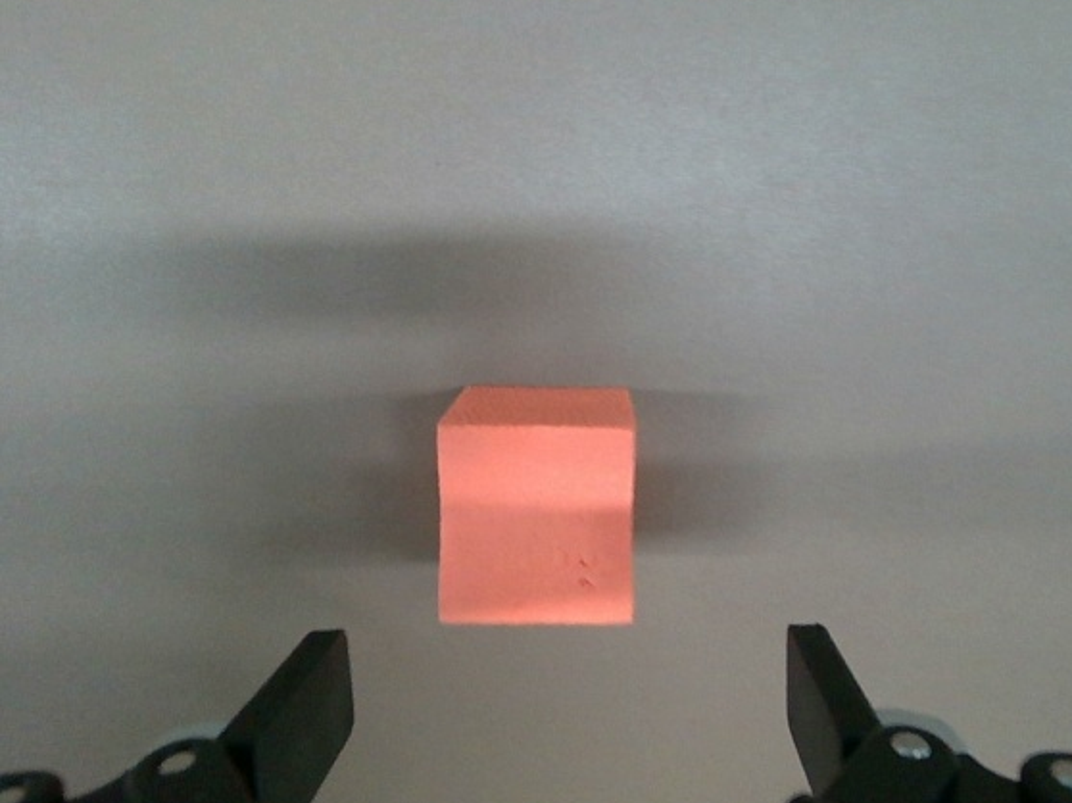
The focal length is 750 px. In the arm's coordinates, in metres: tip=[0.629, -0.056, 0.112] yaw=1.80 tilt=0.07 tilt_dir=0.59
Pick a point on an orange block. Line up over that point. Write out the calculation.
Orange block: at (536, 508)
Spot straight below the gripper: (576, 539)
Offset right in the image: about -0.012 m
Offset up in the image: about 0.010 m
Image right, in the arm's axes = (cos(yaw), sin(yaw)) = (cos(1.80), sin(1.80)) = (-0.227, 0.974)
Image up, in the arm's axes = (-sin(yaw), cos(yaw)) = (-0.974, -0.227)
Move = offset right * image right + offset up * image up = -0.012 * (-0.227, 0.974) + 0.010 * (-0.974, -0.227) = (-0.007, -0.014) m
New position = tip + move = (0.629, -0.056) + (-0.007, -0.014) = (0.622, -0.070) m
Length of the move = sqrt((-0.007)^2 + (-0.014)^2) = 0.016 m
Lined up already (within 0.02 m)? 0.016 < 0.02, so yes
